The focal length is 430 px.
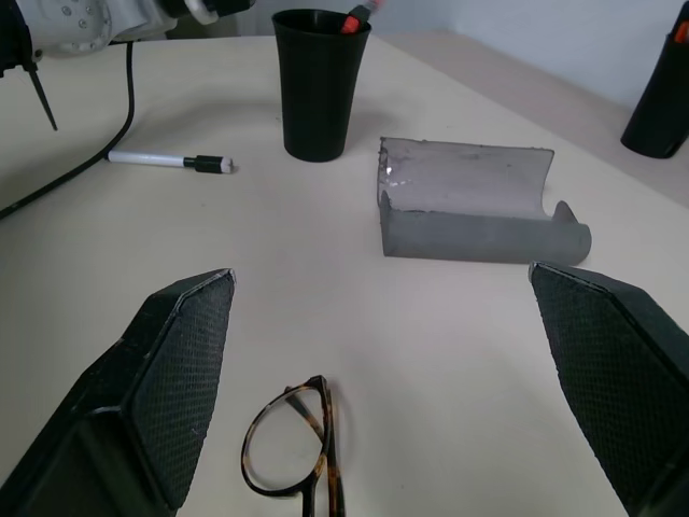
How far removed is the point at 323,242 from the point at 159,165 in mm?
172

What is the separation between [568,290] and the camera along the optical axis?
0.279 feet

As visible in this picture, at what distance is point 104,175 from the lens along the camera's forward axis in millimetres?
359

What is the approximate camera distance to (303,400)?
22.2cm

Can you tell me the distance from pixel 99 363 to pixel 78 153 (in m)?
0.39

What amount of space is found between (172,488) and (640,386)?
75mm

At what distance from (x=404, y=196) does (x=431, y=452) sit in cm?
22.4

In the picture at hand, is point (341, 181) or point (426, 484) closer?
point (426, 484)

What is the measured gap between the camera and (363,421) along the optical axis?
0.710ft

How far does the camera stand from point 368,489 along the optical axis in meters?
0.19

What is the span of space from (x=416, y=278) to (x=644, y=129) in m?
0.38

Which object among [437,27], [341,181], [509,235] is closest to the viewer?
[509,235]

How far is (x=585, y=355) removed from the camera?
79 millimetres

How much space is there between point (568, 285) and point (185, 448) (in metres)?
0.08

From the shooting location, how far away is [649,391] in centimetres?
6.3

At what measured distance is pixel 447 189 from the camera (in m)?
0.38

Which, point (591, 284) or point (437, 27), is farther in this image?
point (437, 27)

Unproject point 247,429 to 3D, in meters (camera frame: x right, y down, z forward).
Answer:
(-0.046, 0.084, 0.209)

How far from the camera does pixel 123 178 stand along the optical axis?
1.175 ft

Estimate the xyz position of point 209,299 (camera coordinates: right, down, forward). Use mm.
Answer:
(-26, 8, 85)

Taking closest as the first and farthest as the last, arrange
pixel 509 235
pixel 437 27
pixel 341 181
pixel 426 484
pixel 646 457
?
1. pixel 646 457
2. pixel 426 484
3. pixel 509 235
4. pixel 341 181
5. pixel 437 27

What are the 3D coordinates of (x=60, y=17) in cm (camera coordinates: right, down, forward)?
(-18.9, -16.3, 28.2)

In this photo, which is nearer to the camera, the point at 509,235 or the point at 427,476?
the point at 427,476
